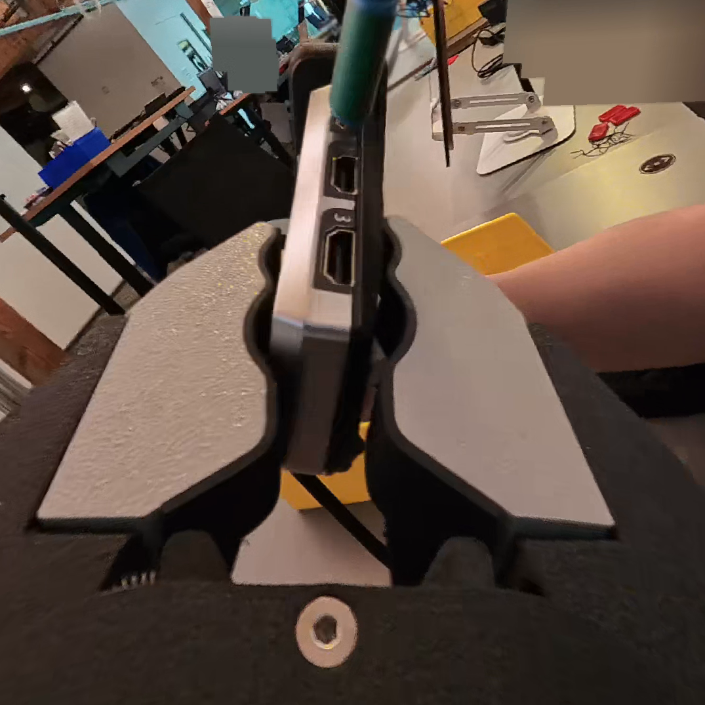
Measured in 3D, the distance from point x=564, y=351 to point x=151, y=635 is 0.07 meters.
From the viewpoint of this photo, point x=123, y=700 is 0.05 meters away.
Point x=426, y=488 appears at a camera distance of 0.07 meters.
